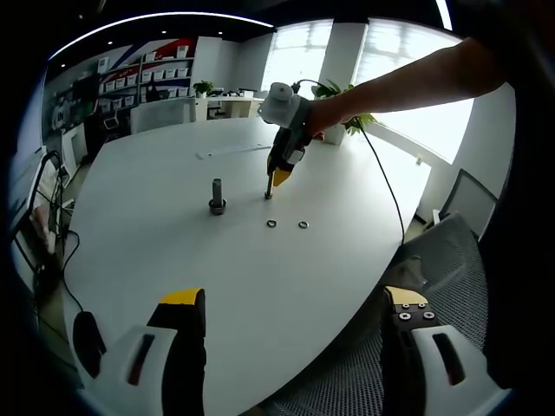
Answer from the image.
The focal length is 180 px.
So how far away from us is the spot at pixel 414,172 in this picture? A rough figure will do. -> 100 centimetres
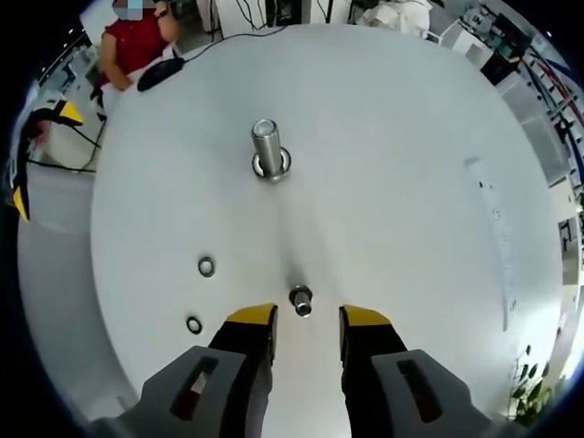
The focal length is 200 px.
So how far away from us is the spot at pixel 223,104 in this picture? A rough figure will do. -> 22 centimetres
